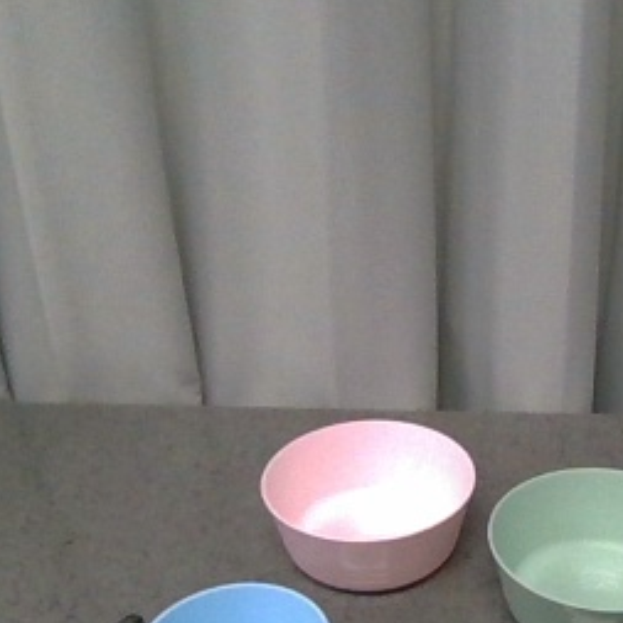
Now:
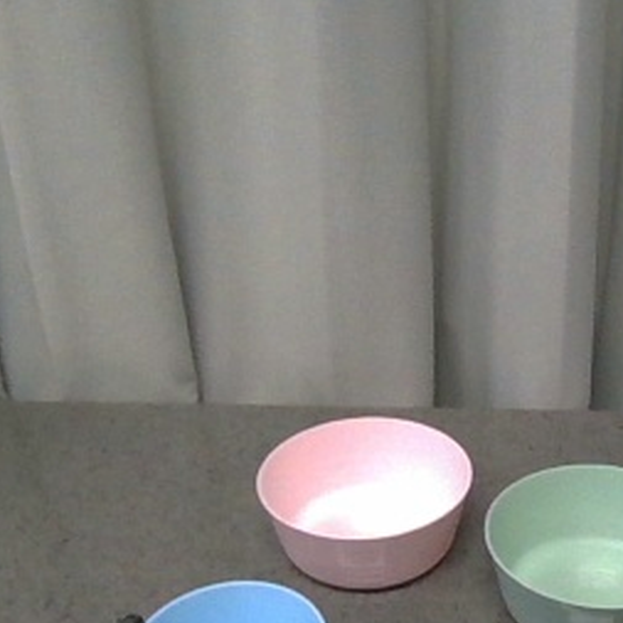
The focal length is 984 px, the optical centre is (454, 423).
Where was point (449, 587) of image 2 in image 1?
[452, 589]
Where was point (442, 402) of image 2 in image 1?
[445, 405]
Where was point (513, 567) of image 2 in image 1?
[516, 570]
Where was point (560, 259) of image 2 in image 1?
[563, 263]
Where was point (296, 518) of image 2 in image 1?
[300, 520]
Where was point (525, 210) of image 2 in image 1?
[529, 214]
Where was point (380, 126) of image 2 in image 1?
[384, 130]
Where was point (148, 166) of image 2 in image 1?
[153, 168]
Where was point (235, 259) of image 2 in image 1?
[239, 262]
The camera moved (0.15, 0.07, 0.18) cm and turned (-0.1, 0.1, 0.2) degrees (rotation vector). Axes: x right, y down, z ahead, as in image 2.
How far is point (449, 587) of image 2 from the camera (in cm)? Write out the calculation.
Same point in image 1: (452, 589)
Lens distortion: small
Without the rotation = (452, 589) rotated by (0.1, -0.1, -0.2) degrees = (451, 587)
Shift in x = 451 − 449 = 2 px, too small to triangulate
Depth by eye ≈ 53.7 cm
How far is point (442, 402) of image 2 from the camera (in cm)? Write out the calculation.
Same point in image 1: (445, 405)
Lens distortion: small
Without the rotation = (445, 405) rotated by (0.1, -0.1, -0.2) degrees = (443, 403)
Shift in x = 443 − 442 = 1 px, too small to triangulate
Depth by eye ≈ 74.0 cm
